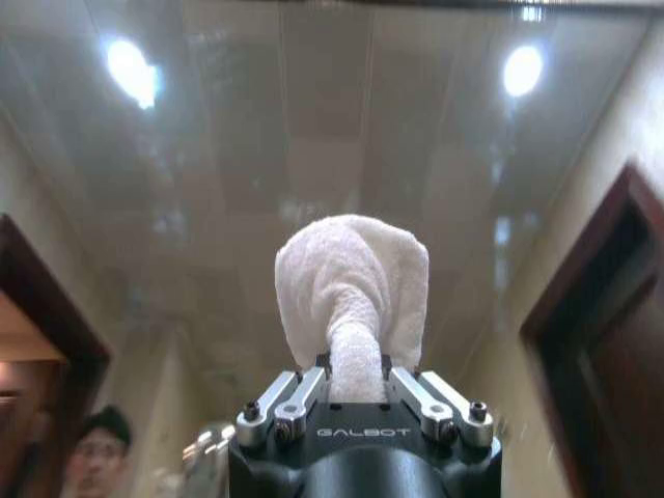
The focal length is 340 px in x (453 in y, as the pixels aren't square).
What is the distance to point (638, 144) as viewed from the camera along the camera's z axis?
1133 mm

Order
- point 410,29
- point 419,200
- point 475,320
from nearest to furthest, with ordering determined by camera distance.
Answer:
point 410,29, point 419,200, point 475,320

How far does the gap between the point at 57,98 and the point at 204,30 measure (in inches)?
23.47

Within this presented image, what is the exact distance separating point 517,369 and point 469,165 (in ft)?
3.166

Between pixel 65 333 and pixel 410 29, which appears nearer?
pixel 410 29

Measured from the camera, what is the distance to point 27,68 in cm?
114.4

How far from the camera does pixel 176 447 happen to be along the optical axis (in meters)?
1.945

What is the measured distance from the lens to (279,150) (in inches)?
53.41

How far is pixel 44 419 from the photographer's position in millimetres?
1567

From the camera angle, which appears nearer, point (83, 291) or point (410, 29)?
point (410, 29)

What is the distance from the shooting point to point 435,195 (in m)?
1.518

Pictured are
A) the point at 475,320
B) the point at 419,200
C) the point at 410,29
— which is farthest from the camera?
the point at 475,320

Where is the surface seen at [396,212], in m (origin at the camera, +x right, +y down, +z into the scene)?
(0.289, -0.147, 1.565)

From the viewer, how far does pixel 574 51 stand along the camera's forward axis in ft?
3.848

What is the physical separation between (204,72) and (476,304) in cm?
170.2

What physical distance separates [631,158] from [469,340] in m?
1.295

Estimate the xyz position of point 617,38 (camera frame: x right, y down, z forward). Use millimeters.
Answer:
(972, -554, 1152)

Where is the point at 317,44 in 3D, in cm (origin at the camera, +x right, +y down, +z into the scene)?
(-5.6, -53.0, 112.7)

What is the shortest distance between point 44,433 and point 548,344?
2.417 m

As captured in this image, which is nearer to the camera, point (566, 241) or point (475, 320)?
point (566, 241)

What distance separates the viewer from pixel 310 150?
136.2 cm

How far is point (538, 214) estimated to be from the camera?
1.600 meters

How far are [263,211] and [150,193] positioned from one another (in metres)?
0.481
